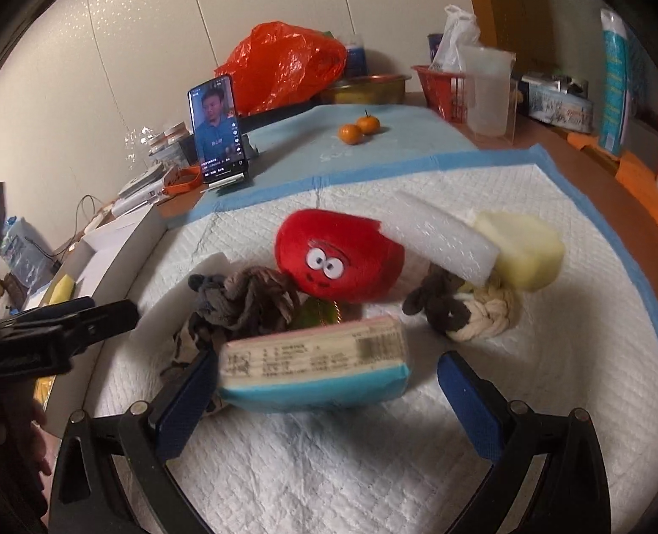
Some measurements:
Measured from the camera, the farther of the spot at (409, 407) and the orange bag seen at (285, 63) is the orange bag seen at (285, 63).
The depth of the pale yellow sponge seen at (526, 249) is 12 cm.
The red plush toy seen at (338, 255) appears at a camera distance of 12 cm.
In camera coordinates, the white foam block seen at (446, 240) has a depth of 10 cm.
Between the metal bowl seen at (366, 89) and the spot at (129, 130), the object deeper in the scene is the spot at (129, 130).
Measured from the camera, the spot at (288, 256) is 12 cm away.
